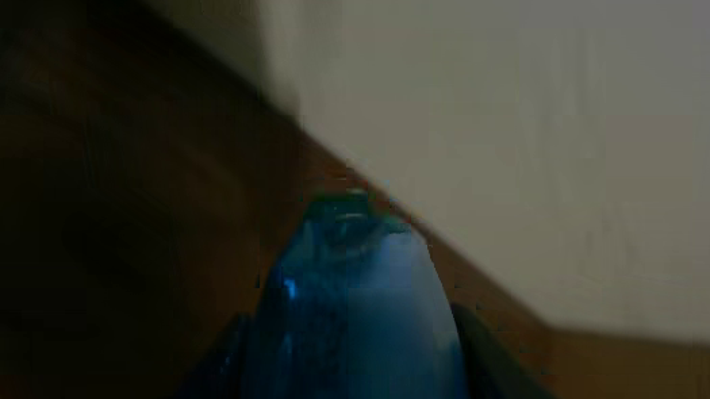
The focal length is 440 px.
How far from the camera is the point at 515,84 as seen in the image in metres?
0.197

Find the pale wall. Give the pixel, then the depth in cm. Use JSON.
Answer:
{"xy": [563, 104], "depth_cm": 20.3}

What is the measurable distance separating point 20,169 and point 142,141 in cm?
5.1

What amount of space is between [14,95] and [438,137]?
0.198 metres

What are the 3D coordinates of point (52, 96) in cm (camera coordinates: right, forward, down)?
(-12.3, 17.2, -4.2)

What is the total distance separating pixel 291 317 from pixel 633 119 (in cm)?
19.7

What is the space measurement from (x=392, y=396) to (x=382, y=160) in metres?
0.226

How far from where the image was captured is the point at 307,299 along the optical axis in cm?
7.7

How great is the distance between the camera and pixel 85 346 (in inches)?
7.04

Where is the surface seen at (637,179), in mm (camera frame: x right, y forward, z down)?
(158, 248, -11)

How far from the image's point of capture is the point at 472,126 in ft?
0.763

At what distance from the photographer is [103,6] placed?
18.9cm

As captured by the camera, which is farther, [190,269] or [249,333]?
[190,269]

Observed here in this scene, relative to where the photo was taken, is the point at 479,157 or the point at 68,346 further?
the point at 479,157

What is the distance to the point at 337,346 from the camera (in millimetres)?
71

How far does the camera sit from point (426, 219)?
0.364 m

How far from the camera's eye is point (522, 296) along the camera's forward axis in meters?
0.513

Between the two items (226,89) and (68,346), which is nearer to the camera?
(68,346)
